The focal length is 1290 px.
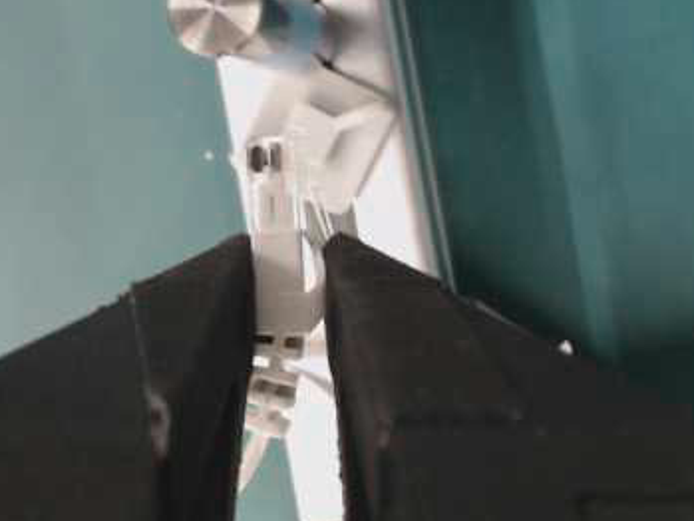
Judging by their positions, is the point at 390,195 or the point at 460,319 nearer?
the point at 460,319

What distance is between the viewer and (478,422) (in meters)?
0.089

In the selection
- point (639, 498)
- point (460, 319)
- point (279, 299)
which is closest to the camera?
point (639, 498)

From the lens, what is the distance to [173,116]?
0.240 metres

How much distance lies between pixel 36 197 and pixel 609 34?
0.363ft

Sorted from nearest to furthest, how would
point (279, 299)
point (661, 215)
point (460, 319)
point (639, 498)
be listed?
point (639, 498) → point (460, 319) → point (279, 299) → point (661, 215)

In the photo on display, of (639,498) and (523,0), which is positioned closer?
(639,498)

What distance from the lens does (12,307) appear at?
0.816ft

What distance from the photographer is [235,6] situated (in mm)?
151

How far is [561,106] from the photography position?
0.227 meters

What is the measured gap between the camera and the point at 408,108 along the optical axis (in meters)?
0.204

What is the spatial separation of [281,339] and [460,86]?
0.086 metres

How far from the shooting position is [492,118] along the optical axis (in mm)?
229

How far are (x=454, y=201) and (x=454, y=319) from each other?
0.389ft

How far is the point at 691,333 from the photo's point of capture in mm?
225

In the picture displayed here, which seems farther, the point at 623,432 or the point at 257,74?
the point at 257,74

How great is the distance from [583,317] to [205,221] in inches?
2.79

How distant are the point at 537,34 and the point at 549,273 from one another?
42 millimetres

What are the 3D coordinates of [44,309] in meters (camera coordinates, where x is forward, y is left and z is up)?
(0.248, 0.058, -0.009)

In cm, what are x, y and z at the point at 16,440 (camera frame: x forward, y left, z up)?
(8.4, 2.2, -1.2)

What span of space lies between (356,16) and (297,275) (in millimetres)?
58

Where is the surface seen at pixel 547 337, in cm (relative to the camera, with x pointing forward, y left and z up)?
(23.0, -3.5, -1.3)

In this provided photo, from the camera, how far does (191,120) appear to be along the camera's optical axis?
0.240 metres
